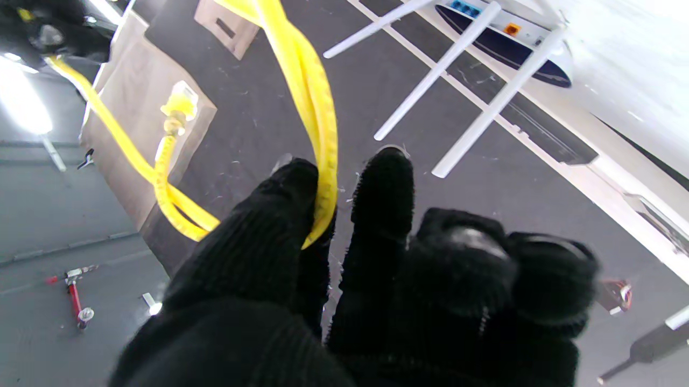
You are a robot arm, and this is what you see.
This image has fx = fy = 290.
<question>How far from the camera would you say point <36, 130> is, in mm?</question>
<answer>2301 millimeters</answer>
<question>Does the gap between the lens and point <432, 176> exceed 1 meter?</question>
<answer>No</answer>
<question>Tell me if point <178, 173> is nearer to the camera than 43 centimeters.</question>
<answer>No</answer>
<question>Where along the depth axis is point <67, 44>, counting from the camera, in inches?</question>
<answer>7.1 inches</answer>
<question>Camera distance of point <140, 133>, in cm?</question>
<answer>101.3 centimeters</answer>
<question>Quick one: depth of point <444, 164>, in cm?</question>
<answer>24.5 centimeters</answer>
